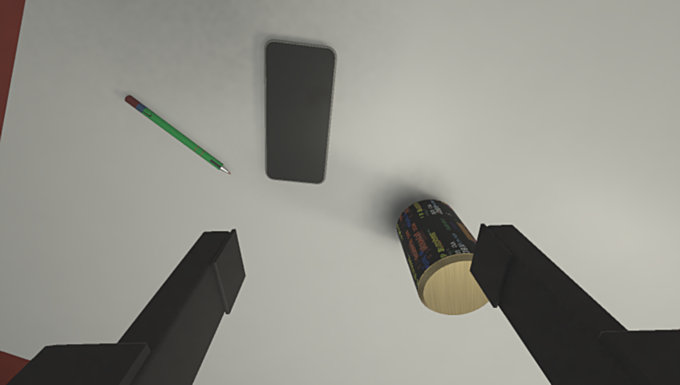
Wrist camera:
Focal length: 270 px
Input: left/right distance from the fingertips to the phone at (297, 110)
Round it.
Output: For the phone at (297, 110): 0.05 metres to the left.
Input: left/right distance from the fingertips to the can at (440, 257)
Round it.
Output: For the can at (440, 257): 0.08 metres to the right.
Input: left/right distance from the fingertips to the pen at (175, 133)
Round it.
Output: For the pen at (175, 133): 0.18 metres to the left.
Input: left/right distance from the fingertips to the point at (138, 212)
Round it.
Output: For the point at (138, 212): 0.25 metres to the left.
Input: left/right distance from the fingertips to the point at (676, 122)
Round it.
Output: For the point at (676, 122): 0.35 metres to the right.
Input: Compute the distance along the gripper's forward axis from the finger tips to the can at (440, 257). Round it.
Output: Around 0.11 metres to go.
